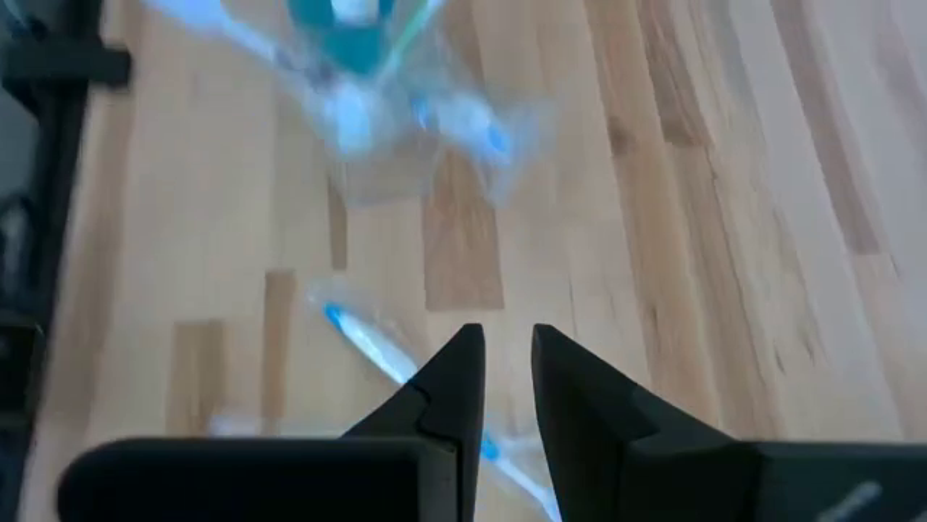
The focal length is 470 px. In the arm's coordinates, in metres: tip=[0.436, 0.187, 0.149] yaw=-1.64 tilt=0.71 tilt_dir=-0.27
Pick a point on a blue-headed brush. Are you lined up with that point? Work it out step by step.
Blue-headed brush: pixel (368, 341)
Spot straight below the gripper: (434, 390)
Error right in the image: about -0.036 m
Error up in the image: about 0.025 m
Image right, in the arm's axes = (cos(yaw), sin(yaw)) = (cos(-1.64), sin(-1.64)) = (-0.069, -0.998)
Image up, in the arm's axes = (-sin(yaw), cos(yaw)) = (0.998, -0.069)
Move = error right * image right + error up * image up = -0.036 * (-0.069, -0.998) + 0.025 * (0.998, -0.069) = (0.027, 0.034) m
New position = tip + move = (0.436, 0.187) + (0.027, 0.034) = (0.463, 0.221) m
Length of the move = sqrt(0.027^2 + 0.034^2) = 0.043 m
Lined up (within 0.02 m)? 0.043 >= 0.02, so no
